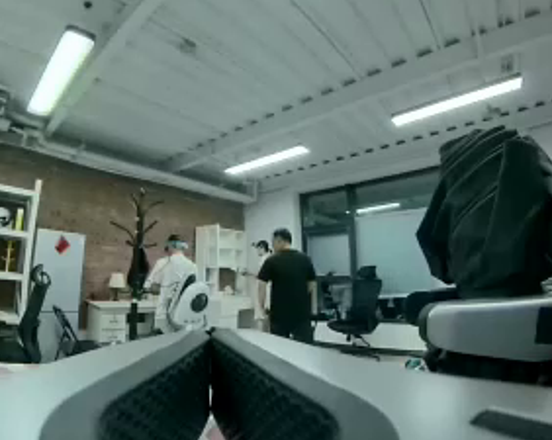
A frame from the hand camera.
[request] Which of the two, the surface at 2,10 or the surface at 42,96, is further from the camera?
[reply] the surface at 42,96
